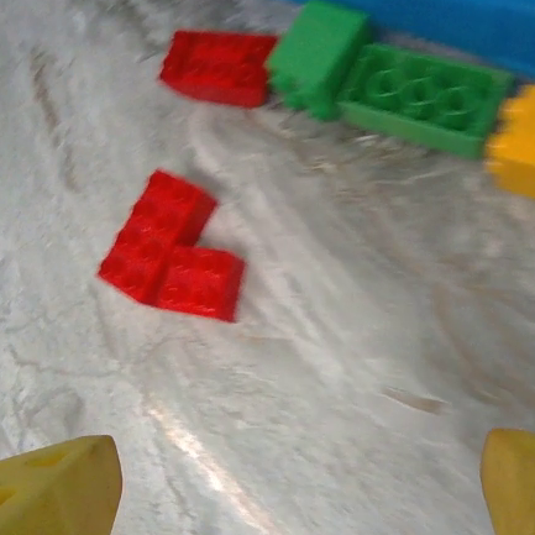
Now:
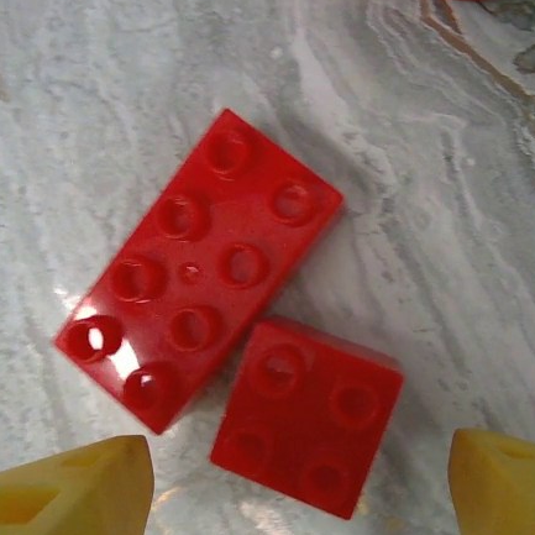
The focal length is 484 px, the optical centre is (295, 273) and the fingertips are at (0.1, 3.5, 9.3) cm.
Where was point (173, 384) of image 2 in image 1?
[142, 277]
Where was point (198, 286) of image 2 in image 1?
[149, 234]
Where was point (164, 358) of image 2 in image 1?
[138, 267]
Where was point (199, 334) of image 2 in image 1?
[151, 253]
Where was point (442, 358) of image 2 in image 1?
[266, 255]
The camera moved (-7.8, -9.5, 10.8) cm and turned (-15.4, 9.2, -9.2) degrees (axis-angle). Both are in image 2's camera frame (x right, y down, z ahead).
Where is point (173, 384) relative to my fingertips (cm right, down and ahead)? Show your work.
Match in image 1: (142, 277)
Lens distortion: small
With the camera's turn undone = (142, 277) rotated by (15.4, -9.2, 9.2) degrees = (55, 105)
Parallax in y = 105 − 384 = -279 px
Pixels from centre = 105 − 273 = -168 px
Depth = (focal length × move down − pixels from centre × move ahead) ÷ parallax = (484 × (-9.5) − (-168) × 10.8) ÷ (-279) = (-4598 − (-1814.4)) ÷ (-279) = -2783.6 ÷ (-279) = 10.0 cm
Right of the camera = (x − centre x) × depth ÷ focal length = (173 − 295) × 10.0 ÷ 484 = -2.5 cm
Down from the camera = (y − centre y) × depth ÷ focal length = (384 − 273) × 10.0 ÷ 484 = 2.3 cm
From the fingertips = (right, down, depth) − fingertips = (-2.5, 2.3, 10.0) − (0.1, 3.5, 9.3) = (-2.6, -1.2, 0.7) cm
Would closing now pinch that exact spot? maybe
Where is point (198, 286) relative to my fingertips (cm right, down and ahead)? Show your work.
Match in image 1: (149, 234)
Lens distortion: small
With the camera's turn undone = (149, 234) rotated by (15.4, -9.2, 9.2) degrees = (66, 56)
Parallax in y = 56 − 286 = -230 px
Pixels from centre = 56 − 273 = -217 px
Depth = (focal length × move down − pixels from centre × move ahead) ÷ parallax = (484 × (-9.5) − (-217) × 10.8) ÷ (-230) = (-4598 − (-2343.6)) ÷ (-230) = -2254.4 ÷ (-230) = 9.8 cm
Right of the camera = (x − centre x) × depth ÷ focal length = (198 − 295) × 9.8 ÷ 484 = -2.0 cm
Down from the camera = (y − centre y) × depth ÷ focal length = (286 − 273) × 9.8 ÷ 484 = 0.3 cm
From the fingertips = (right, down, depth) − fingertips = (-2.0, 0.3, 9.8) − (0.1, 3.5, 9.3) = (-2.1, -3.2, 0.5) cm
Would closing now pinch that exact spot? no
